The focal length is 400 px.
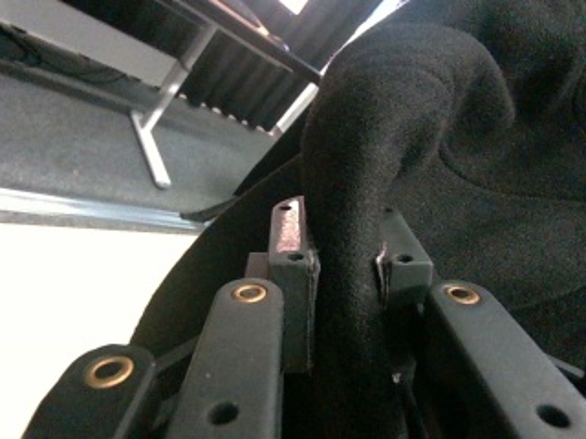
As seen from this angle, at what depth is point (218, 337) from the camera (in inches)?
2.46

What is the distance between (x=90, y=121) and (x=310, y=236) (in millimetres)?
1861

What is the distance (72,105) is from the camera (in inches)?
66.09

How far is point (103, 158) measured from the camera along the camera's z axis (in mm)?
1580

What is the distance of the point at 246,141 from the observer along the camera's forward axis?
2709 millimetres

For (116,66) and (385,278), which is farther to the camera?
(116,66)

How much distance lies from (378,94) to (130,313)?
1.445 ft

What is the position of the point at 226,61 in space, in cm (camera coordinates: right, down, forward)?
(-40.0, -94.8, 236.3)

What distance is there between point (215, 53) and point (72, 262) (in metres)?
2.113

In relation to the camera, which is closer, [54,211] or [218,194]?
[54,211]

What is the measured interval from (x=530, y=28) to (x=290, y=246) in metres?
0.153

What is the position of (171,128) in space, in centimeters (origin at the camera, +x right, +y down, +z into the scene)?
(-65.1, -48.5, 211.4)

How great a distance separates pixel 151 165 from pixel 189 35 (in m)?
0.671

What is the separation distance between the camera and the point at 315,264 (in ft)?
0.275

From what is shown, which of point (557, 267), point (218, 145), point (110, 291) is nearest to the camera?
point (557, 267)

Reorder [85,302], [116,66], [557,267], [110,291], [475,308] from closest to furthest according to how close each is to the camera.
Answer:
[475,308] → [557,267] → [85,302] → [110,291] → [116,66]

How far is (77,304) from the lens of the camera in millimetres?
424

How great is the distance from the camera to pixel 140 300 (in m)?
0.483

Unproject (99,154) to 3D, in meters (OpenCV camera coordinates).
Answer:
(-0.774, -0.260, 1.580)

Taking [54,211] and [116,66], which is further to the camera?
[116,66]

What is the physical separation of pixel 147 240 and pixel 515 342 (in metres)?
0.556

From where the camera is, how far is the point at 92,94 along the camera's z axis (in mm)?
1837

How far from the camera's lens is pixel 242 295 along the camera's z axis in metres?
0.076
